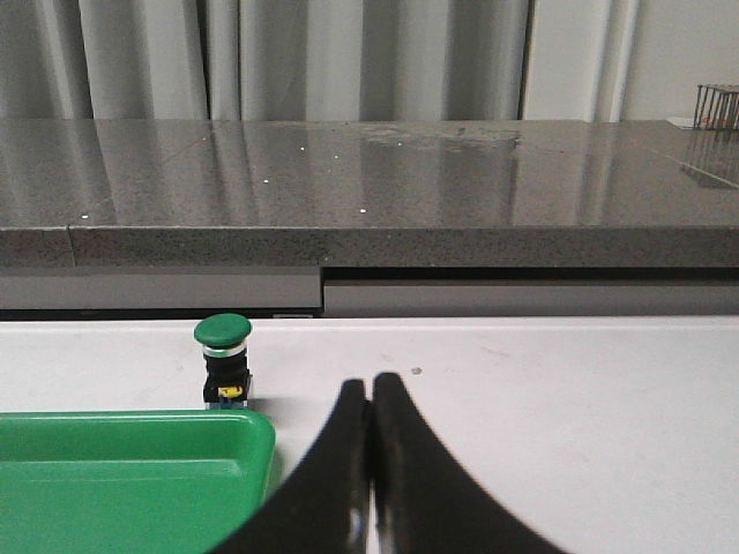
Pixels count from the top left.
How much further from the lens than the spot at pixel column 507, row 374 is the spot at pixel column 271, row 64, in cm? 57.7 cm
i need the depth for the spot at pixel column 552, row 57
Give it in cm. 105.0 cm
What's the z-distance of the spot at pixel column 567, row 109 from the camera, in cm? 108.6 cm
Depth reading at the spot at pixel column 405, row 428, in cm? 9.0 cm
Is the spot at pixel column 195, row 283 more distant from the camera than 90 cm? no
